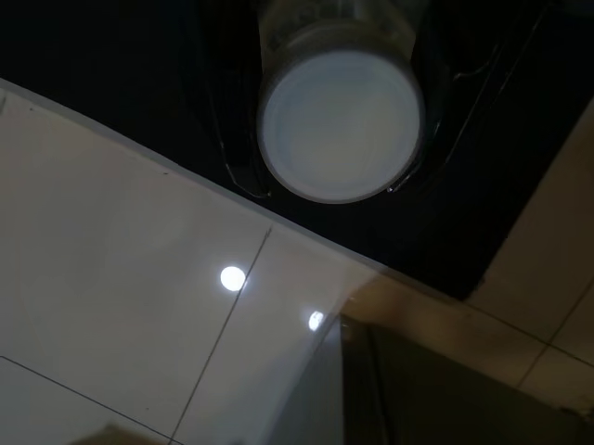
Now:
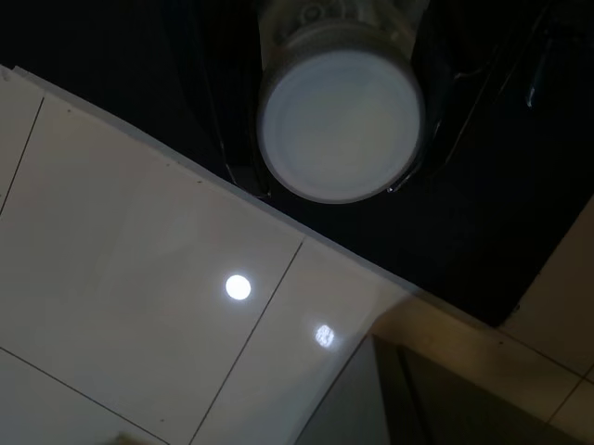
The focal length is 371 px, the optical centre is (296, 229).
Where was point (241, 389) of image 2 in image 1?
[222, 374]
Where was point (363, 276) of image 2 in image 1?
[331, 258]
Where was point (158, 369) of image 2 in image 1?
[140, 359]
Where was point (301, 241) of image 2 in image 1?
[269, 227]
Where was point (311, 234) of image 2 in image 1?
[278, 219]
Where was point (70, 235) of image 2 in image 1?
[44, 234]
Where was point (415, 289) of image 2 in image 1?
[382, 268]
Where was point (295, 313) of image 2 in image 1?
[269, 298]
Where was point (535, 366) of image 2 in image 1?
[503, 336]
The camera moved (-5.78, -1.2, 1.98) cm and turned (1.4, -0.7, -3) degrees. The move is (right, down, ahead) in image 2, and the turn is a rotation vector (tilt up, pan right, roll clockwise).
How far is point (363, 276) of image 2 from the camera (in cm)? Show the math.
Match in image 1: (331, 258)
Lens distortion: small
Corrected for the turn = (331, 258) rotated by (-1.4, 0.7, 3) degrees = (334, 269)
Shift in x = 334 - 363 = -29 px
Pixels from centre = 334 - 296 = 38 px
Depth = (focal length × move right - pixels from centre × move ahead) / shift = (371 × (-5.78) - 38 × 1.98) / (-29) = (-2144.38 - 75.24) / (-29) = -2219.62 / (-29) = 76.5 cm
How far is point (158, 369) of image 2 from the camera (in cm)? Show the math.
Match in image 1: (140, 359)
Lens distortion: small
Corrected for the turn = (140, 359) rotated by (-1.4, 0.7, 3) degrees = (137, 360)
Shift in x = 137 - 158 = -21 px
Pixels from centre = 137 - 296 = -159 px
Depth = (focal length × move right - pixels from centre × move ahead) / shift = (371 × (-5.78) - (-159) × 1.98) / (-21) = (-2144.38 - (-314.82)) / (-21) = -1829.56 / (-21) = 87.1 cm
